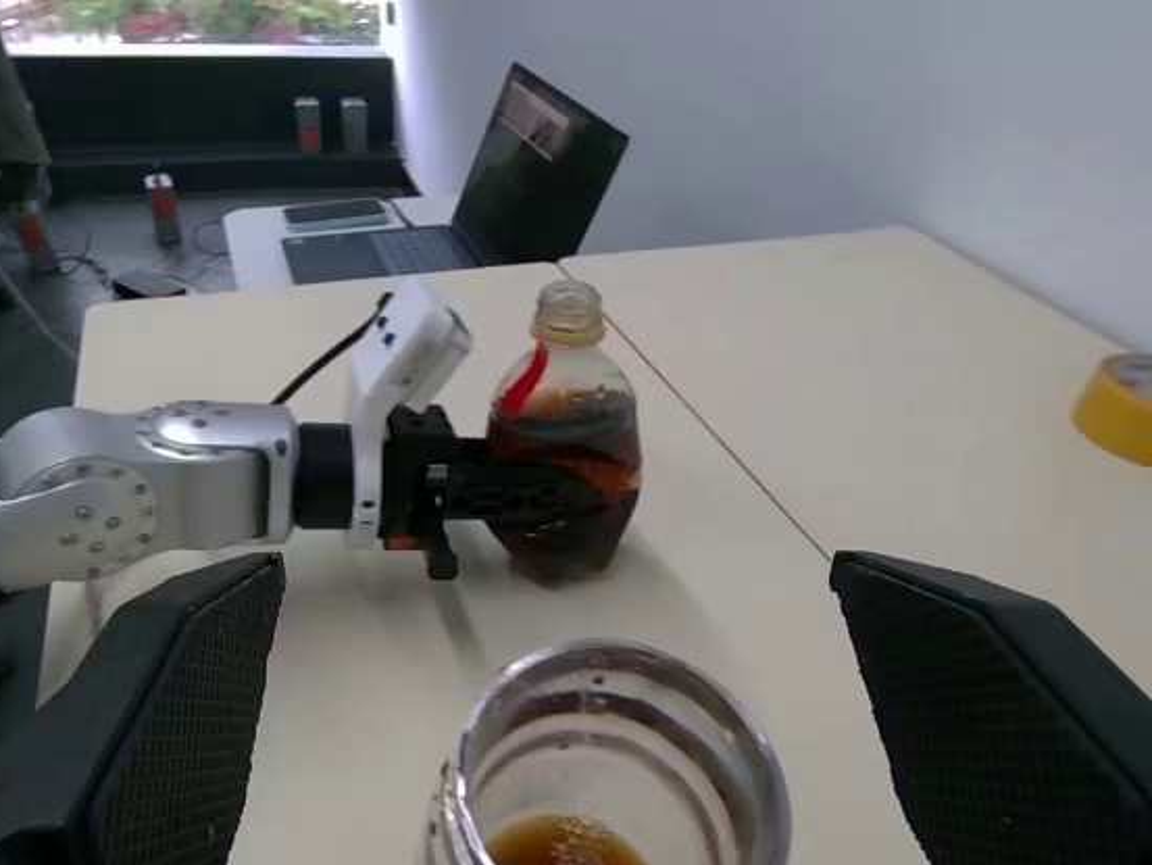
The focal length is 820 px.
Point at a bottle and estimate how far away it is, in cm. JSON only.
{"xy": [561, 411], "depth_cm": 35.8}
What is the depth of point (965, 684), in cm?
7.7
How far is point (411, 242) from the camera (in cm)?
118.9
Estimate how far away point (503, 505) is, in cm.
37.3
